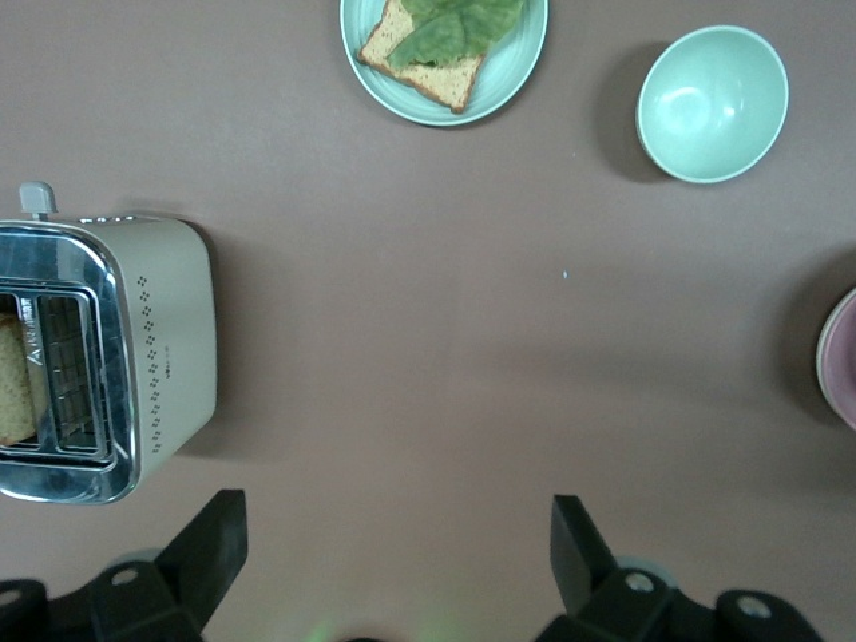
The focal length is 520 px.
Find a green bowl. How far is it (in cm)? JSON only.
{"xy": [712, 107], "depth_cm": 51.0}
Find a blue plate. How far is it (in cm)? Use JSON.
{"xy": [510, 63], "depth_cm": 51.2}
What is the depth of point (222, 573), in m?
0.14
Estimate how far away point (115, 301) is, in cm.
41.6
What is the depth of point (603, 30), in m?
0.51
